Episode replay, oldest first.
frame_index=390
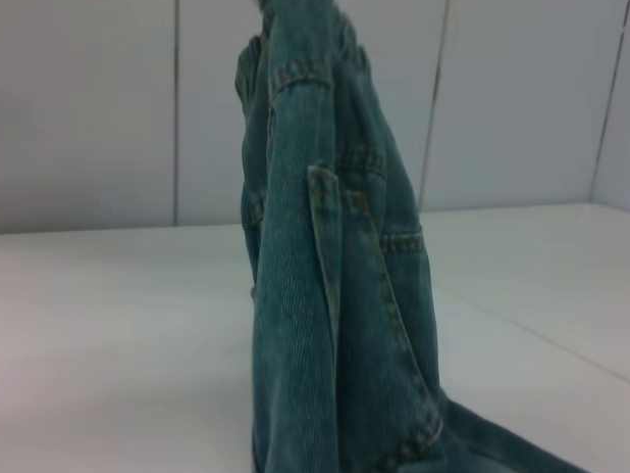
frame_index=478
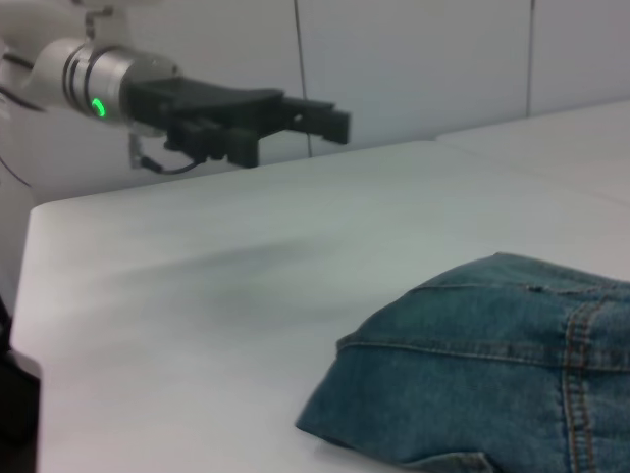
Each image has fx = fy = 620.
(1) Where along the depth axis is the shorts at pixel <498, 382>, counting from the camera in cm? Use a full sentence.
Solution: The z-distance from the camera to the shorts at pixel <498, 382> is 33.6 cm.
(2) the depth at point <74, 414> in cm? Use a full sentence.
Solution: Seen from the camera, point <74, 414> lies at a depth of 39.5 cm.
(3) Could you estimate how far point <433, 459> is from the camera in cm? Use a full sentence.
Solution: From the lens, point <433, 459> is about 31.0 cm away.
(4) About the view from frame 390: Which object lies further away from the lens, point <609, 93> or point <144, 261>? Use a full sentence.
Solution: Of point <609, 93> and point <144, 261>, the camera is farther from point <609, 93>.
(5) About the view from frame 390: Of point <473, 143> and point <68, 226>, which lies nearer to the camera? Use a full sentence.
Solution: Checking point <473, 143> against point <68, 226>, the one with less depth is point <68, 226>.
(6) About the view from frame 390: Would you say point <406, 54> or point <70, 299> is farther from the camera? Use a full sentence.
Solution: Comparing how far point <406, 54> and point <70, 299> are from the camera, the farther is point <406, 54>.
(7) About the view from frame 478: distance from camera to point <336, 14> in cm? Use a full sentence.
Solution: The distance from the camera to point <336, 14> is 89.9 cm.
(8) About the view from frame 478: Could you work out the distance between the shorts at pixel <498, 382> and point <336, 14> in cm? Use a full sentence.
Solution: A straight line from the shorts at pixel <498, 382> to point <336, 14> would be 69.3 cm long.
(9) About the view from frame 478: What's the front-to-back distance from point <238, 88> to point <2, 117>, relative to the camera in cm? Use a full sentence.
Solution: The range offset of point <2, 117> beyond point <238, 88> is 62.0 cm.
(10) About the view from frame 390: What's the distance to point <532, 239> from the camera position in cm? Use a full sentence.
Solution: Measured from the camera, point <532, 239> is 88.0 cm away.
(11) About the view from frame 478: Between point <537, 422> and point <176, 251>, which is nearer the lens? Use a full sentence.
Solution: Comparing point <176, 251> with point <537, 422>, the nearer to the camera is point <537, 422>.
